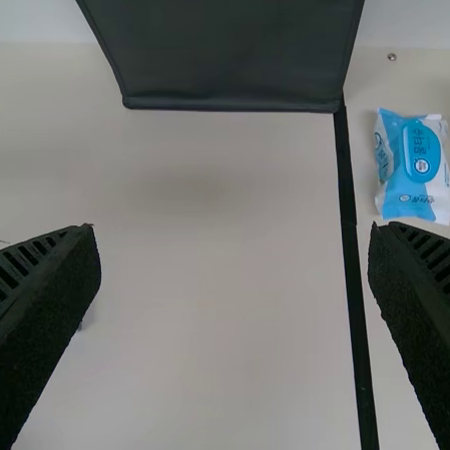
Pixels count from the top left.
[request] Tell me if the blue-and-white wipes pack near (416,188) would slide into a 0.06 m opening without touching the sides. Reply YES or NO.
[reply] NO.
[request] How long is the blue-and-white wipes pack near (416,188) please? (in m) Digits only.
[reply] 0.123
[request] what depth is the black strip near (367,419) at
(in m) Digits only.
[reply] 0.385
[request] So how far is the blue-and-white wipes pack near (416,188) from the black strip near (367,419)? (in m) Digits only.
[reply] 0.247
